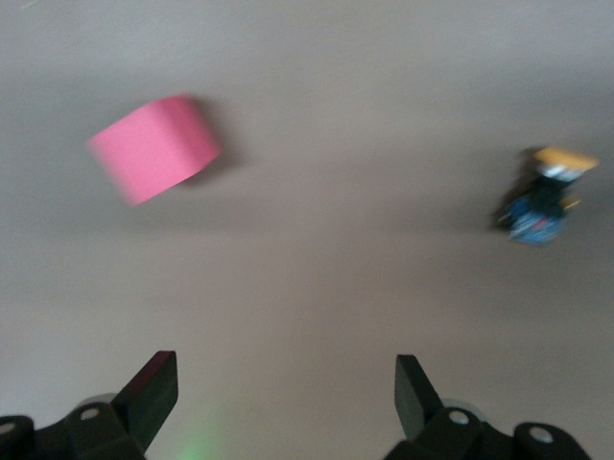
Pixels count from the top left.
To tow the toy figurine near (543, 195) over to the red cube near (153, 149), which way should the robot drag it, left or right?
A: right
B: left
B
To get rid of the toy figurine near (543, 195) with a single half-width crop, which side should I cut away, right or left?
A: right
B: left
A
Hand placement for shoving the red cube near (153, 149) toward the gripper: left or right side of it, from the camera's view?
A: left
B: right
A
